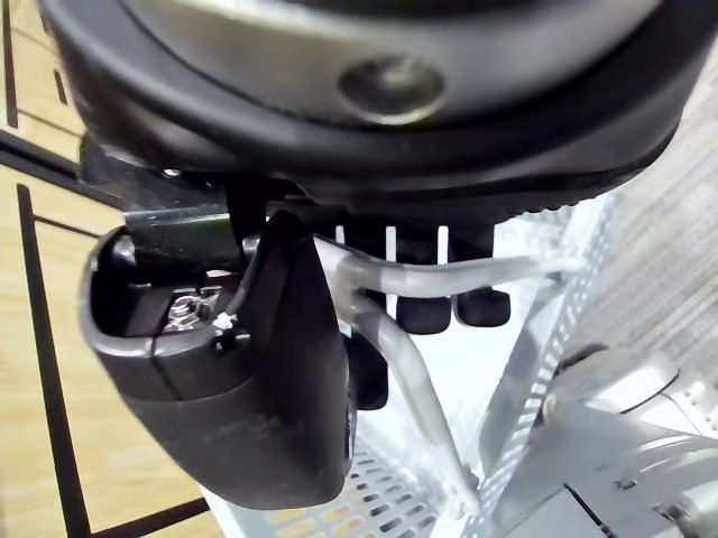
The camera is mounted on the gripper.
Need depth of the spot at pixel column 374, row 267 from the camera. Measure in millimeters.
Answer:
96 mm.
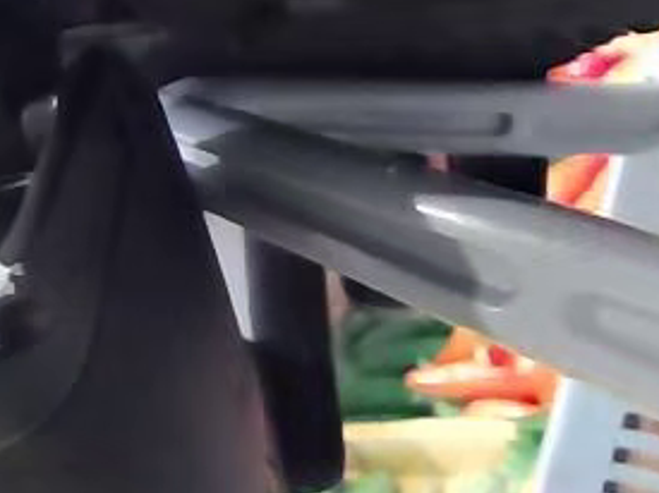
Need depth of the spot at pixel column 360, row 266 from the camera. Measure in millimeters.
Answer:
89 mm.
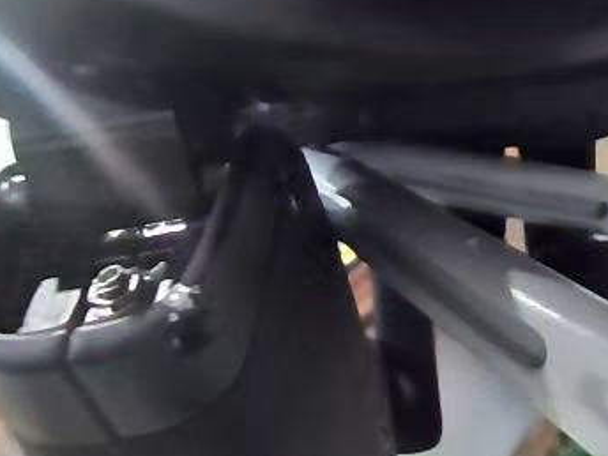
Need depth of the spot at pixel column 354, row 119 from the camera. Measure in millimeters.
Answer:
73 mm.
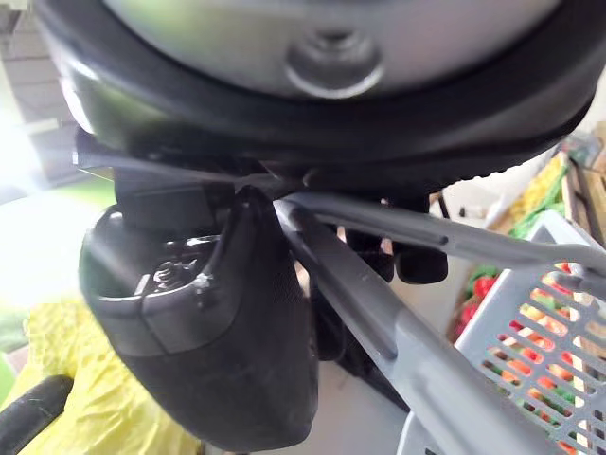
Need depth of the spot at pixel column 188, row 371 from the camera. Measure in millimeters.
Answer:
60 mm.
